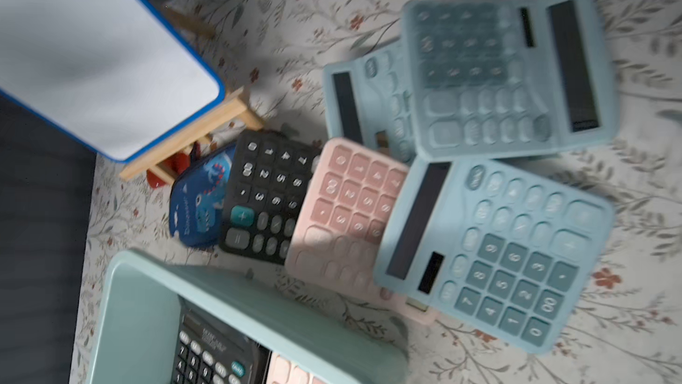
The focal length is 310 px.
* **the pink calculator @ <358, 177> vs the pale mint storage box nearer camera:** pink calculator
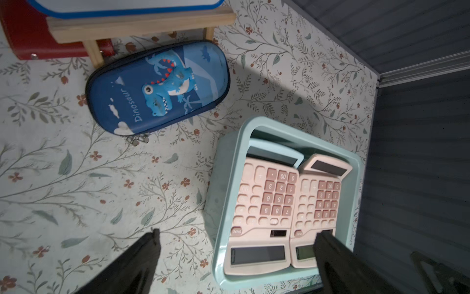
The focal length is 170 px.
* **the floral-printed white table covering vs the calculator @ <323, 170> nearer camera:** floral-printed white table covering
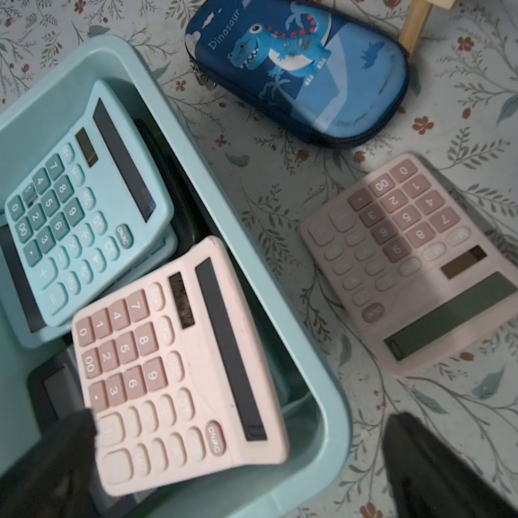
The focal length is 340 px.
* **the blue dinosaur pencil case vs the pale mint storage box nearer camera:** pale mint storage box
